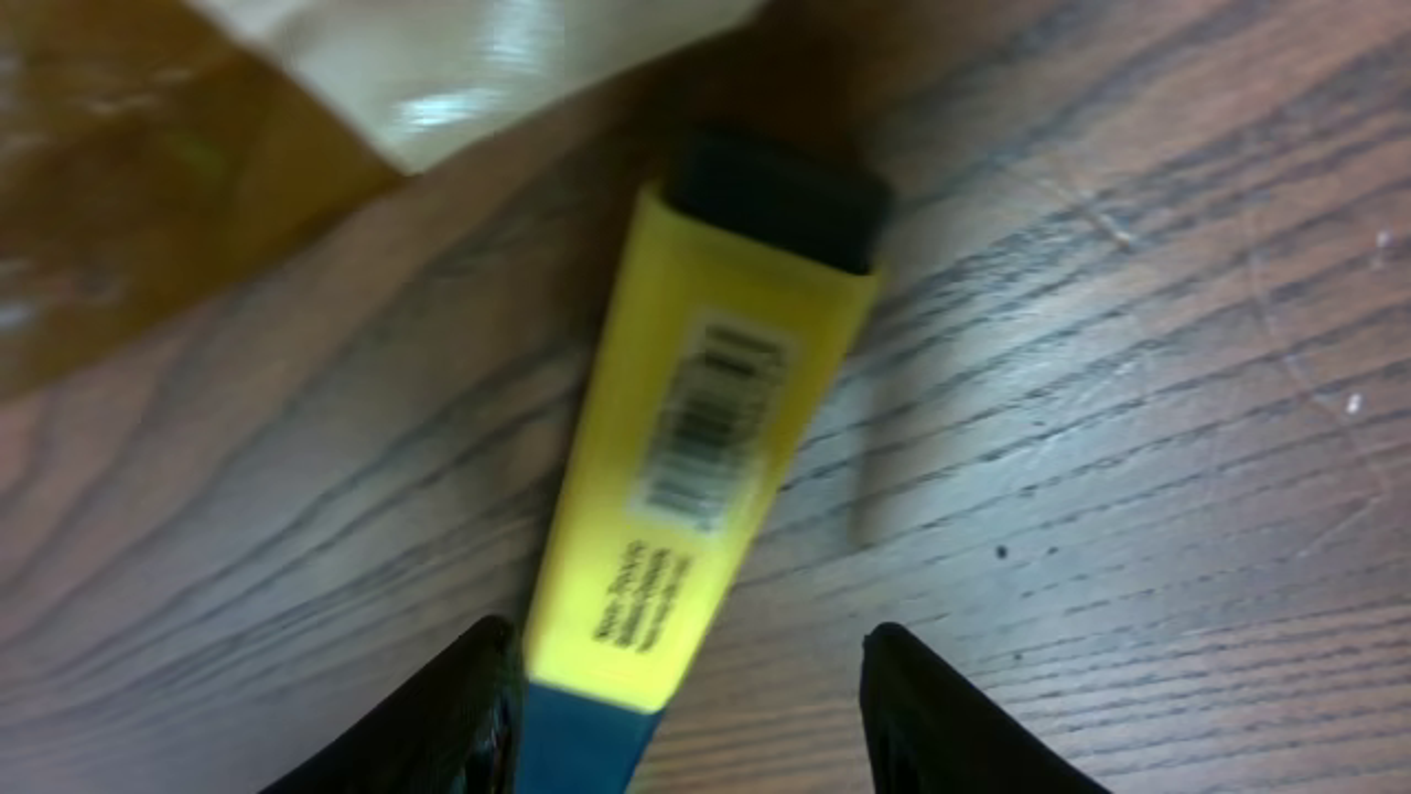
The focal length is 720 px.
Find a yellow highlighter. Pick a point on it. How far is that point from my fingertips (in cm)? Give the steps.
Where the fingertips would meet: at (697, 656), depth ≈ 9.5 cm
Yellow highlighter: at (746, 283), depth ≈ 7.5 cm
Ahead = object depth - fingertip depth = 7.5 - 9.5 = -2.0 cm
Right of the fingertips ≈ 0.5 cm
Down from the fingertips ≈ -4.6 cm
Straight-line distance = √(ahead² + right² + down²) = √((-2.0)² + 0.5² + (-4.6)²) = 5.0 cm
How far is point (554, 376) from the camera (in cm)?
10.0
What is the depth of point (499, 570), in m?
0.121
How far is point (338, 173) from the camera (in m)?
0.085
